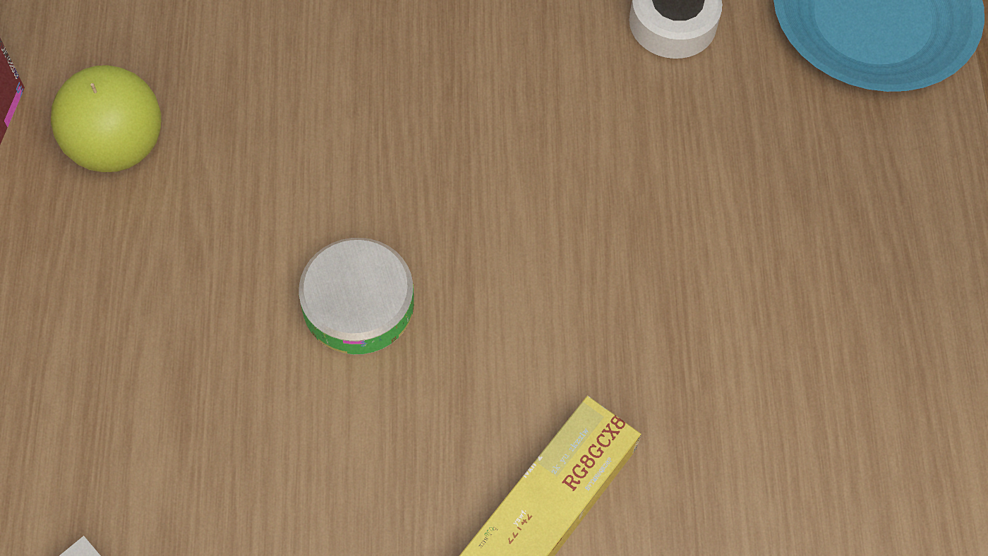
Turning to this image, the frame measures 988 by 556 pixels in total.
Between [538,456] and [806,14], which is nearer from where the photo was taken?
[538,456]

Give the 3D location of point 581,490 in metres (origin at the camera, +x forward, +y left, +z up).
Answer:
(1.007, -0.061, -0.148)

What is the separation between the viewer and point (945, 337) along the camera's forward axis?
1104mm

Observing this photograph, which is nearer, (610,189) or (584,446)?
(584,446)

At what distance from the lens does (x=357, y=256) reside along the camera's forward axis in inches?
42.69

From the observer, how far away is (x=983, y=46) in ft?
7.001

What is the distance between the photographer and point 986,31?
7.041 feet

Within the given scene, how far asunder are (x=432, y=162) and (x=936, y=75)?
419mm

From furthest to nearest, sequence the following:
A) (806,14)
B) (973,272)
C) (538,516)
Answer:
(806,14)
(973,272)
(538,516)

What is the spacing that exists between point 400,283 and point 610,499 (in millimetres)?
221

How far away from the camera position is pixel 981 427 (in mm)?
1073

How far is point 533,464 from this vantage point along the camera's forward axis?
3.329ft

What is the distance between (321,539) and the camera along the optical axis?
3.364 ft

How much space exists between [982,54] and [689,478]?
4.299ft

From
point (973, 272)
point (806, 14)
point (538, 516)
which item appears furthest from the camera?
point (806, 14)

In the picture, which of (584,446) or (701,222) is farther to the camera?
(701,222)

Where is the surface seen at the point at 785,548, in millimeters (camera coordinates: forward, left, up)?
(1030, -207, -193)

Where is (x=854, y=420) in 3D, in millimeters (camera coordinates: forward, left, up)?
(1073, -268, -106)

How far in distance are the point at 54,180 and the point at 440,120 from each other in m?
0.310

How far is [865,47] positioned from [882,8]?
4.4 cm

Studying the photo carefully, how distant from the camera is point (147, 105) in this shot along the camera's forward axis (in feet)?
3.643

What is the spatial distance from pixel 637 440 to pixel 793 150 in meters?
0.297

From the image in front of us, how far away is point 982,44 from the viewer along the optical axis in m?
2.136
